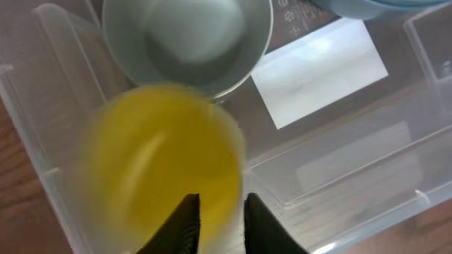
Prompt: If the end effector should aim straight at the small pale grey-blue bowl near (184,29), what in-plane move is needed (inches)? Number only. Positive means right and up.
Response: [-1.1, 1.9]

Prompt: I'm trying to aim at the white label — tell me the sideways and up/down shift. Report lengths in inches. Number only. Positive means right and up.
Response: [4.0, 0.5]

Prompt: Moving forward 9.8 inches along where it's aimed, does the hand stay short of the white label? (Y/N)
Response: N

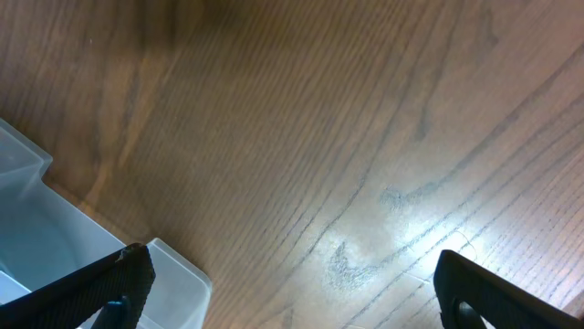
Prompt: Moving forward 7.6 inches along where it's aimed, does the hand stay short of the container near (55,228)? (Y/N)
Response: N

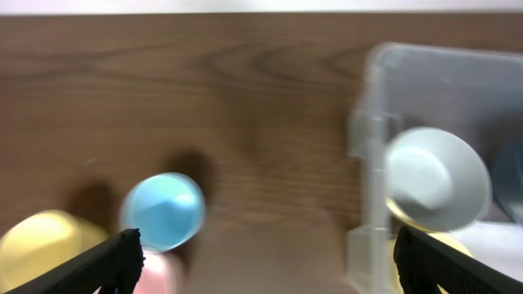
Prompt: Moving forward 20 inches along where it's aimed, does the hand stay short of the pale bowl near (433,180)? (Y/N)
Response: N

